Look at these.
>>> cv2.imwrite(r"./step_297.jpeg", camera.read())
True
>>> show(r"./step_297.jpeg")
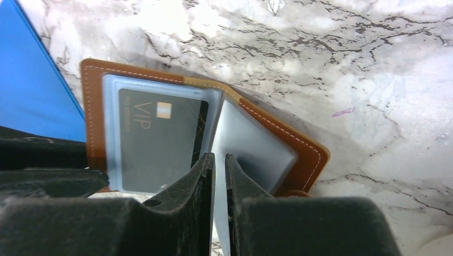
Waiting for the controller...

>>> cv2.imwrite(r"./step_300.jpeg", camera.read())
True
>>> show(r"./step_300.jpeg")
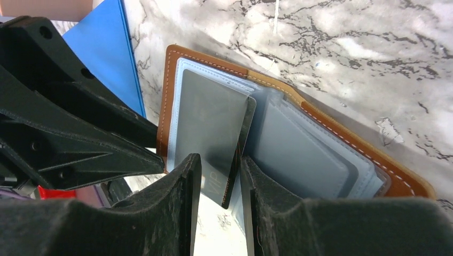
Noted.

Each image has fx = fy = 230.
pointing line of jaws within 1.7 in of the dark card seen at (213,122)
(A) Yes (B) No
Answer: A
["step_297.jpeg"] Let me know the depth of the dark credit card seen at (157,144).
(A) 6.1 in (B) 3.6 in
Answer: A
